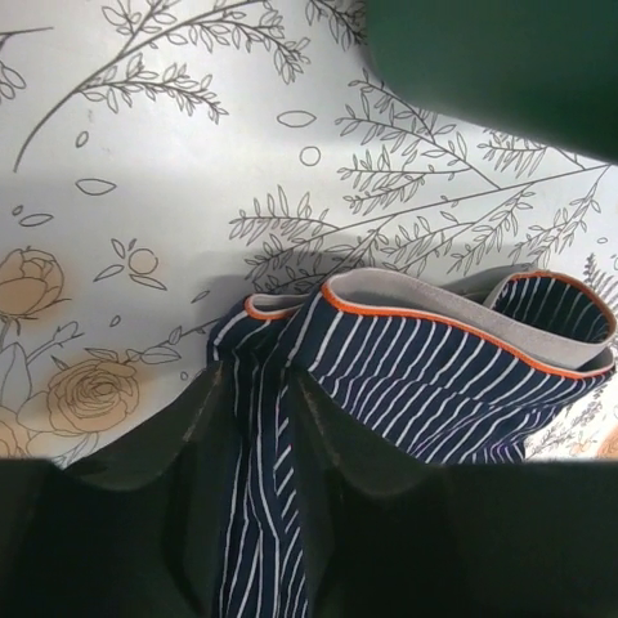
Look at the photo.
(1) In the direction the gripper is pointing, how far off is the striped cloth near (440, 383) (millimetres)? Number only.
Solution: 8
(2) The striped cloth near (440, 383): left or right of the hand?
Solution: right
